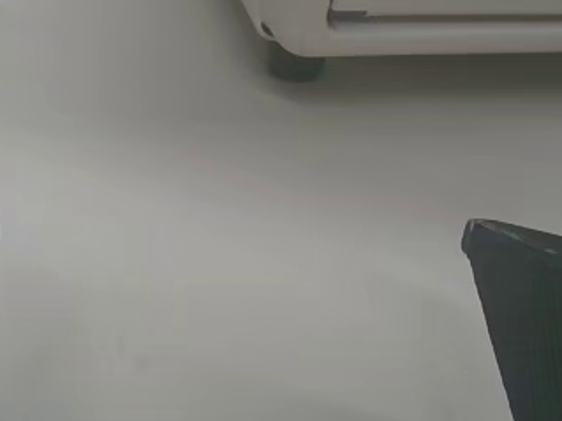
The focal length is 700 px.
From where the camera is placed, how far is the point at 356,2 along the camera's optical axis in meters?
0.177

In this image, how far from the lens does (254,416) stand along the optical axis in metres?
0.118

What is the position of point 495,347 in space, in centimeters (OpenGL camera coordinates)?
(2.8, -1.8, -9.7)

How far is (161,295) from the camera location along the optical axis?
0.449 ft

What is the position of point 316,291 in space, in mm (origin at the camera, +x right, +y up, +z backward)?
(7, -16, -142)

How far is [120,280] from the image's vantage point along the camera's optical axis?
0.138 m

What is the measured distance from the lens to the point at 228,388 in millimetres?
122

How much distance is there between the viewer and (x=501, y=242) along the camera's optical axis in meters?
0.097

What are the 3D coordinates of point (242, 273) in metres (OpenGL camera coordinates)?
(-0.008, -0.013, -0.144)

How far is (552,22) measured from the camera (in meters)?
0.194

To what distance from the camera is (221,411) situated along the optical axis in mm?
118

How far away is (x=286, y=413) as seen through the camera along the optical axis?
11.9cm
